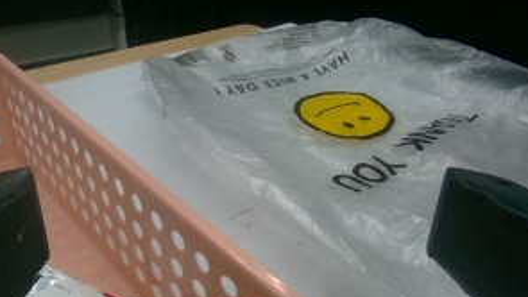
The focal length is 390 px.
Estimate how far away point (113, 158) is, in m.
0.177
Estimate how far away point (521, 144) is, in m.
0.377
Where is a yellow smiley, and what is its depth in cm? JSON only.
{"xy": [342, 113], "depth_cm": 39.6}
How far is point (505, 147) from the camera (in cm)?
37.0
